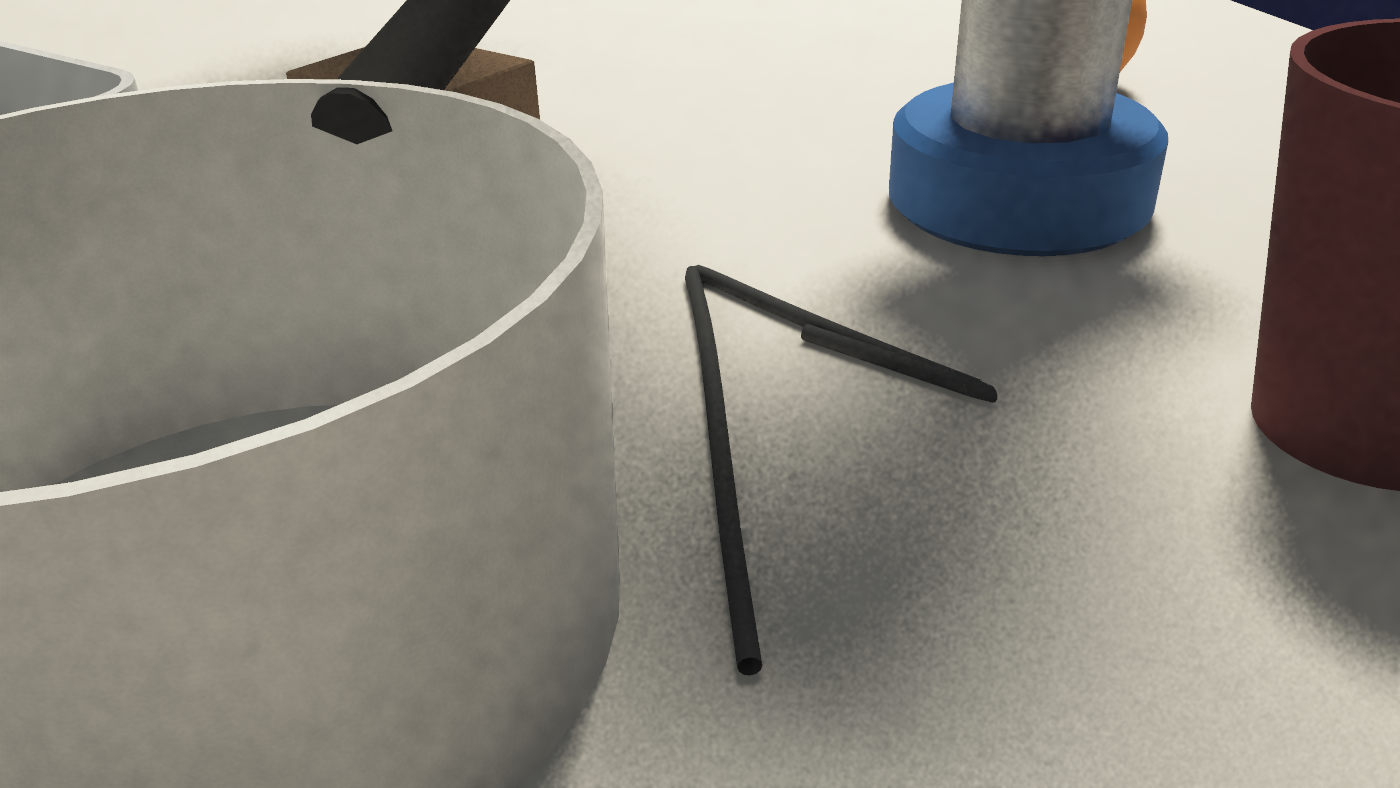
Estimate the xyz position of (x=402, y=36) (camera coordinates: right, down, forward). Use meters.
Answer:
(-0.076, -0.092, 0.296)

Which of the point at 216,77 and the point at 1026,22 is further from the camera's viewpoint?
the point at 216,77

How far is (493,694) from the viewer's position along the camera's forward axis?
202mm

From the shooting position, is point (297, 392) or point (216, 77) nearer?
point (297, 392)

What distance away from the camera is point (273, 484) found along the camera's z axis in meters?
0.153

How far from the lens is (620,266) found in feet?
1.326

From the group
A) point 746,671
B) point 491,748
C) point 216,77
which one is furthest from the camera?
point 216,77

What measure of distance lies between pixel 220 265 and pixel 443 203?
65mm

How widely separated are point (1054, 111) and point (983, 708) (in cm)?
23.4

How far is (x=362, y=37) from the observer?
659 mm

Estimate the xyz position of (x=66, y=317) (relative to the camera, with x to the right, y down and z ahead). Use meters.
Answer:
(-0.157, -0.019, 0.286)

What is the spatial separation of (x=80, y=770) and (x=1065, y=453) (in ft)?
0.770

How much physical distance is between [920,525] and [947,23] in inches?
17.85

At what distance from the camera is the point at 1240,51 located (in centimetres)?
59.7

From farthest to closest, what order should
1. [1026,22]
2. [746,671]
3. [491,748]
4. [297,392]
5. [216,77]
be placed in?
[216,77], [1026,22], [297,392], [746,671], [491,748]

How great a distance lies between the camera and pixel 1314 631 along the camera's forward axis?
248 millimetres

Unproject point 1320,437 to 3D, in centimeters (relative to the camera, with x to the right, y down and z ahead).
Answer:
(15.6, 1.1, 29.1)

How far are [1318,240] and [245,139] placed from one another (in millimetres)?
258

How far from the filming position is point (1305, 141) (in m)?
0.265

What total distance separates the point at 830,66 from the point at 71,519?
50.6cm

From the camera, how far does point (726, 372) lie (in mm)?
343

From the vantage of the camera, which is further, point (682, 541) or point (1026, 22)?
point (1026, 22)

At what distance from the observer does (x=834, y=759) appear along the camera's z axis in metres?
0.222
